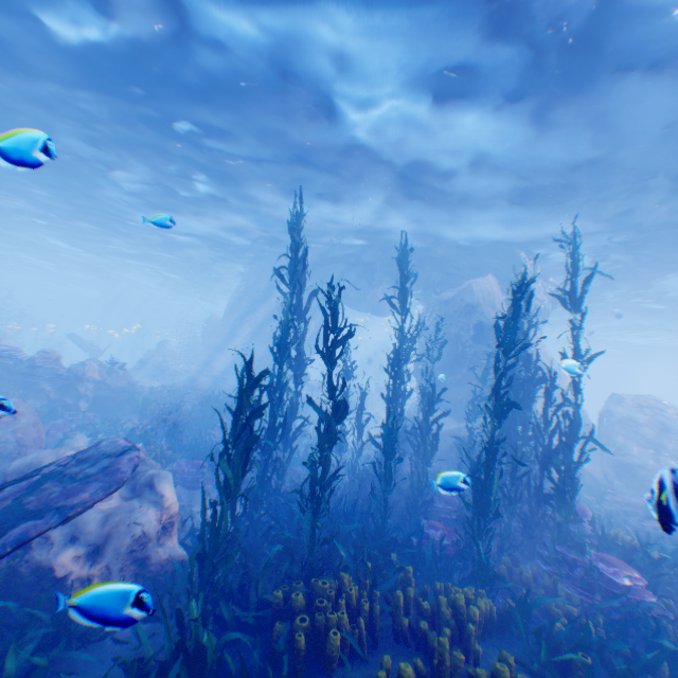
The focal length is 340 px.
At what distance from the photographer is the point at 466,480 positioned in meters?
4.89

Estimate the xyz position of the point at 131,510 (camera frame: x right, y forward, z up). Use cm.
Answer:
(-394, 645, -325)

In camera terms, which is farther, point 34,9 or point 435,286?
point 435,286

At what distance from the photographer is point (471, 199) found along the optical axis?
588 inches

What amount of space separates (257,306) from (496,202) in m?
20.1

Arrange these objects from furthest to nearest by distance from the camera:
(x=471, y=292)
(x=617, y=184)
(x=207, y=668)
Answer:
(x=471, y=292), (x=617, y=184), (x=207, y=668)

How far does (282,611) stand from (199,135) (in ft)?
50.2

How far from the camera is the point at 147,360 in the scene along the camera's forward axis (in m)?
28.0

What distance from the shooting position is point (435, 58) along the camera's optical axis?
8805 mm

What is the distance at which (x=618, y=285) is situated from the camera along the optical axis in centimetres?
2225

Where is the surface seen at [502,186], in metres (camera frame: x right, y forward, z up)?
(6.62, 13.72, 6.15)

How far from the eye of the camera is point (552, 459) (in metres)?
7.41

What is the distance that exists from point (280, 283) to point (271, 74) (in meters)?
17.5

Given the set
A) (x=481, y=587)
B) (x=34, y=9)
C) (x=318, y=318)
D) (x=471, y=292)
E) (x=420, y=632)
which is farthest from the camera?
(x=318, y=318)

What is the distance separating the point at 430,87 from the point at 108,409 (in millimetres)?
18016

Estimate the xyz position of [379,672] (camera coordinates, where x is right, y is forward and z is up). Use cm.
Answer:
(46, 383, -377)

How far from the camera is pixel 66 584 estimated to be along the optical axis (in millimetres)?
5285

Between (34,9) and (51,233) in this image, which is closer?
(34,9)

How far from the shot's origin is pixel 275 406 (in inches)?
304

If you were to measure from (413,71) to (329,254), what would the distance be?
13.2 meters

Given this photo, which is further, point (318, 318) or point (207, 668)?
point (318, 318)

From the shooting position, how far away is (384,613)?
18.0 feet

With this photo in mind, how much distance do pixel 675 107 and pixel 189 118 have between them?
15057 millimetres
